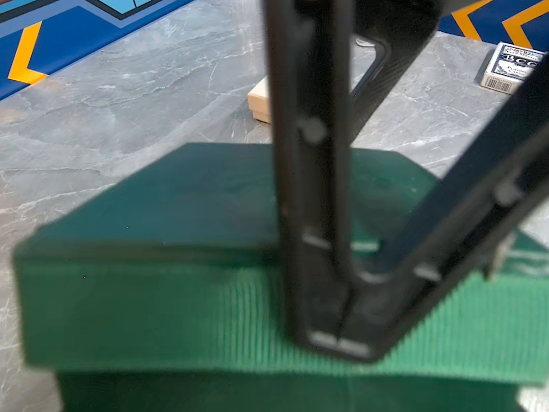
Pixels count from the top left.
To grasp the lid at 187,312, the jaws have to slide left.
